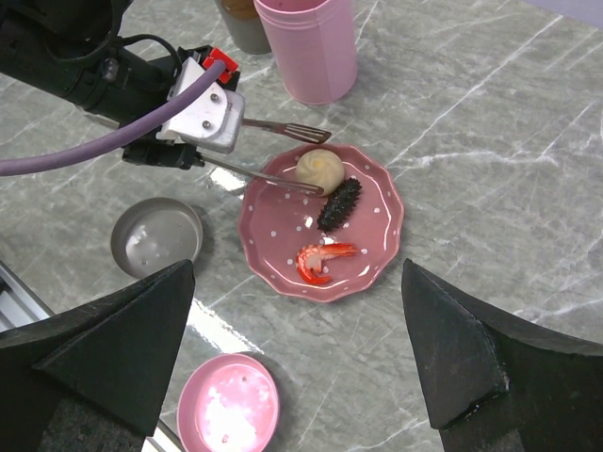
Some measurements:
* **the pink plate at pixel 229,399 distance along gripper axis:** 31 millimetres
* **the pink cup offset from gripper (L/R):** Right: 3 millimetres
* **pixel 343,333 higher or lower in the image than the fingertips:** Lower
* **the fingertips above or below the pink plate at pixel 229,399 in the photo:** Above
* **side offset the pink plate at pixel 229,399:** Left: 83 millimetres
